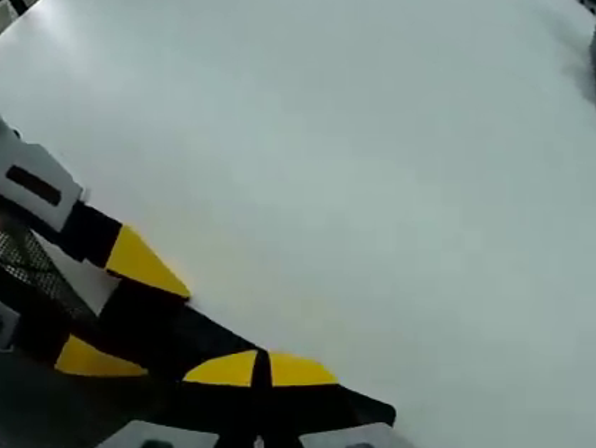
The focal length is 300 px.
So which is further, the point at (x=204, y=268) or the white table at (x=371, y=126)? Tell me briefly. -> Looks like the white table at (x=371, y=126).
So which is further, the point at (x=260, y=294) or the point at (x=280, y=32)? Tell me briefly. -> Looks like the point at (x=280, y=32).
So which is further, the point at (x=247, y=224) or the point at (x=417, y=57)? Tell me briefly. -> Looks like the point at (x=417, y=57).
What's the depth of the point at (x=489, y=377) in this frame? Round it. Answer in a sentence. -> Its depth is about 13cm.
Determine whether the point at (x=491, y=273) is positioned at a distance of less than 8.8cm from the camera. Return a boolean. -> False
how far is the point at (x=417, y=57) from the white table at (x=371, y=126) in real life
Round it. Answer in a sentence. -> It comes to 9cm.
